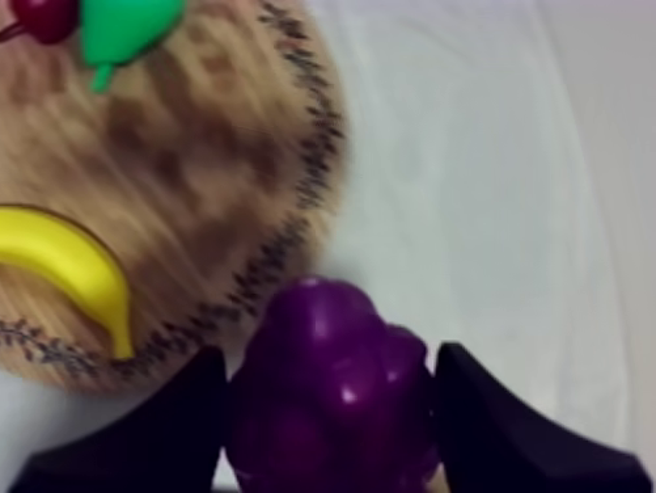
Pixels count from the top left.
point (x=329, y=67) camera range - 32.2 centimeters
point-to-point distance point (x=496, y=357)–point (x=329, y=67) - 24.6 centimeters
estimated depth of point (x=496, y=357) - 37.2 centimeters
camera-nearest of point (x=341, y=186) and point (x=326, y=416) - point (x=326, y=416)
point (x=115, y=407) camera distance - 27.8 centimeters
